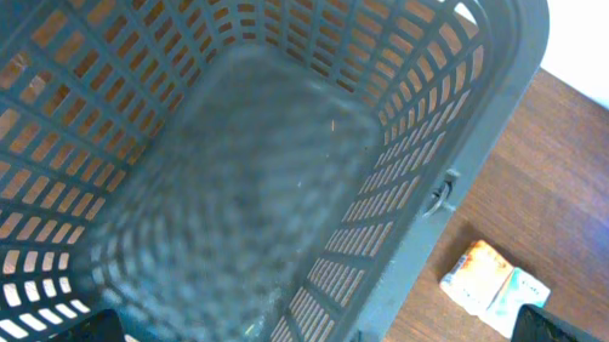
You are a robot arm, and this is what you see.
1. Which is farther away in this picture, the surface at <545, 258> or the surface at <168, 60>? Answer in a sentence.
The surface at <545, 258> is farther.
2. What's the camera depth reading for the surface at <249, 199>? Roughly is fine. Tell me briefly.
Looks like 471 millimeters.
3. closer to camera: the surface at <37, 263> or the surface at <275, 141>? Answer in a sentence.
The surface at <37, 263> is closer.
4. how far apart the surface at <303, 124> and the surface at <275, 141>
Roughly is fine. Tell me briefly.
Looks like 41 millimeters.
